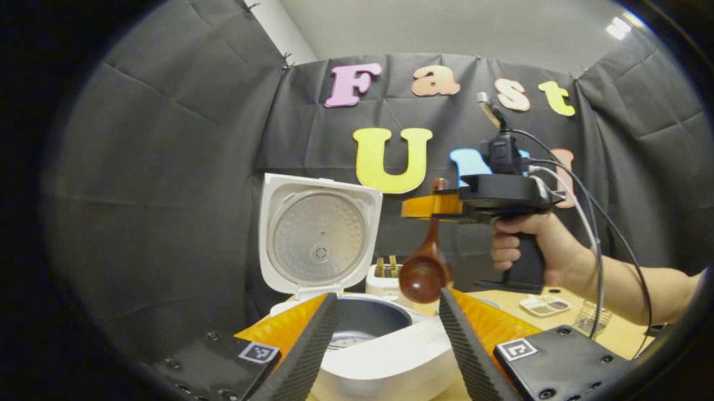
Relative to the camera, the point at (384,175) sits at a depth of 0.91 m.
Relative to the camera, the point at (429,127) sits at a depth of 0.90 m.
Relative to the camera, the point at (281,150) sits at a depth of 1.03 m.
Relative to the camera, the point at (321,138) sits at a depth of 1.01 m.
Relative to the camera, the point at (567,208) sits at a depth of 0.68 m.
Relative to the camera, the point at (330,106) sits at a depth of 1.04 m.
The z-distance from the camera to the point at (375,312) is 0.40 m.
